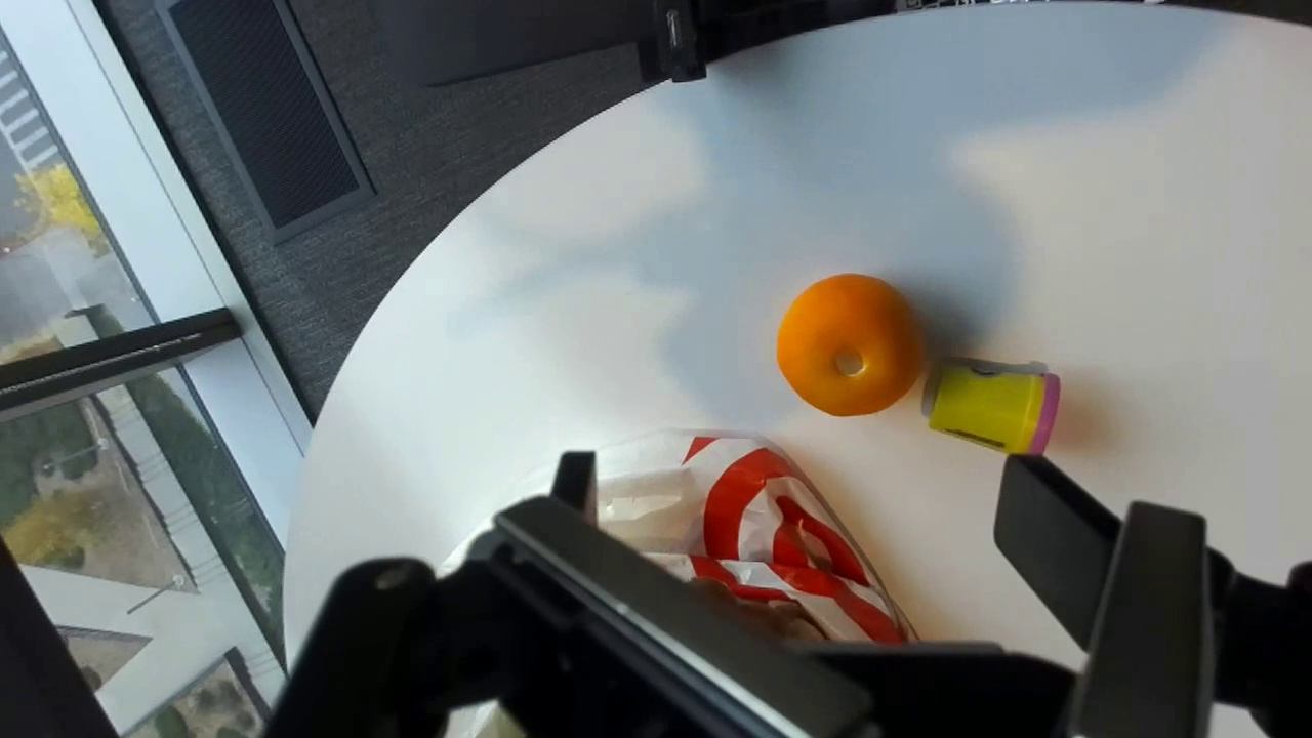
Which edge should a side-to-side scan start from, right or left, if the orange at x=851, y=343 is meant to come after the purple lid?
right
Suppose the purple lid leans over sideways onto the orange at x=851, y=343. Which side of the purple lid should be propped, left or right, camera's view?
left
